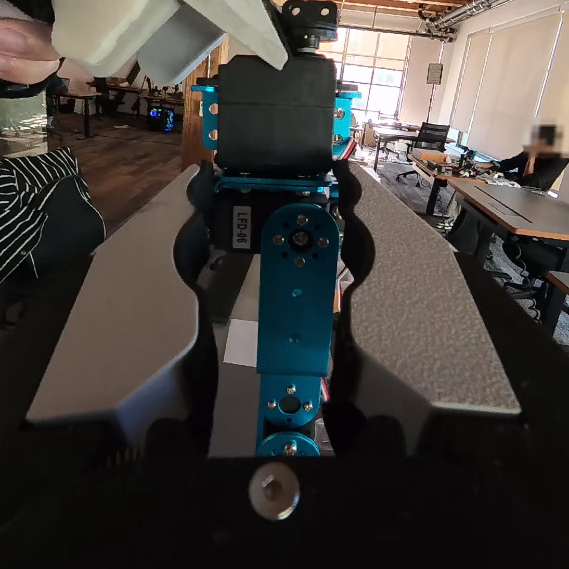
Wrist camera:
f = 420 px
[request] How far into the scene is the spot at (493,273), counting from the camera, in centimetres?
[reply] about 363.0 cm
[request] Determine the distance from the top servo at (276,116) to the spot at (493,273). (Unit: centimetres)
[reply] about 392.6 cm
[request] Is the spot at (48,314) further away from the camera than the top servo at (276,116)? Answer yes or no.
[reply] no
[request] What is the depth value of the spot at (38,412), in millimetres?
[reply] about 68 mm
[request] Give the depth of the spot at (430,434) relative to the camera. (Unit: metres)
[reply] about 0.070 m
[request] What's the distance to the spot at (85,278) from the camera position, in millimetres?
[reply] about 88 mm
